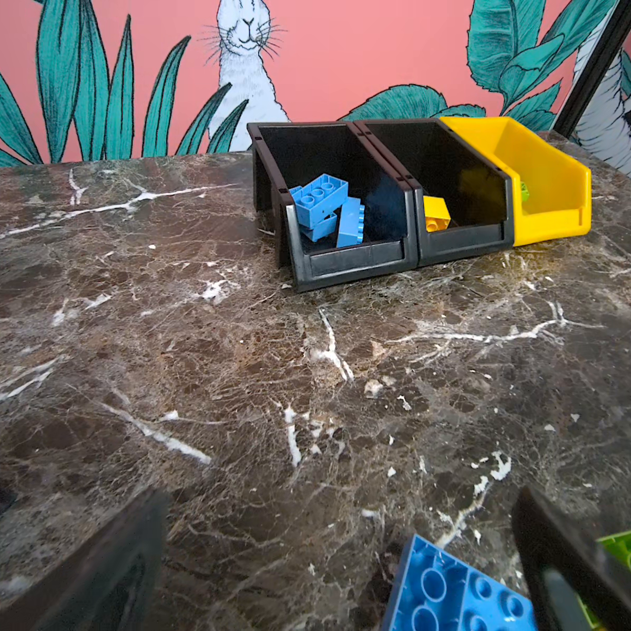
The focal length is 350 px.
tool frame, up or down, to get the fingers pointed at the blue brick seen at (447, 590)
down
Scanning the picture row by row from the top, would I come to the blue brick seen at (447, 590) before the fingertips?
no
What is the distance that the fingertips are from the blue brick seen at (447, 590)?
135 mm
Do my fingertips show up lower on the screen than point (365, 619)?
no
